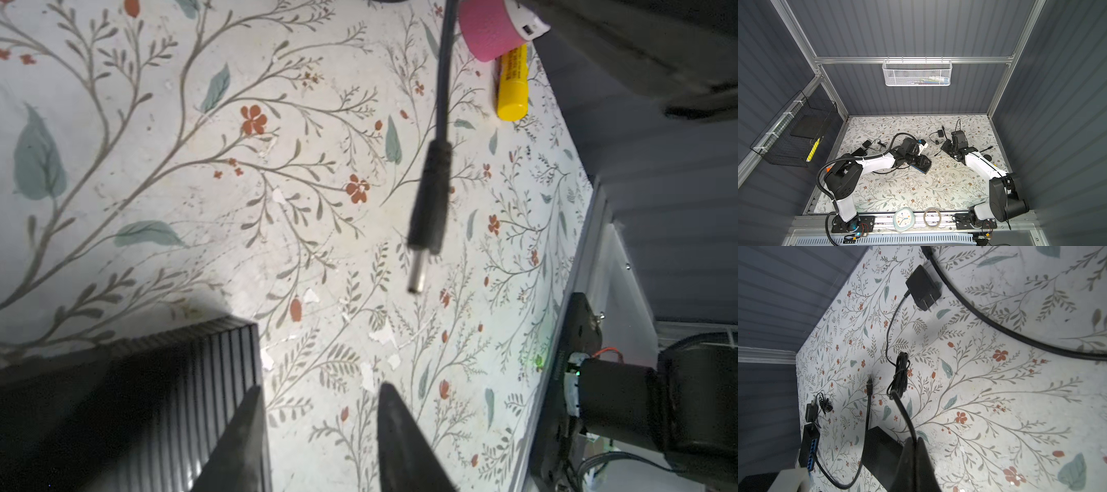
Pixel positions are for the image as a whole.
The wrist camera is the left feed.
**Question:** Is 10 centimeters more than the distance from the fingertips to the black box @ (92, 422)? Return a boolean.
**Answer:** True

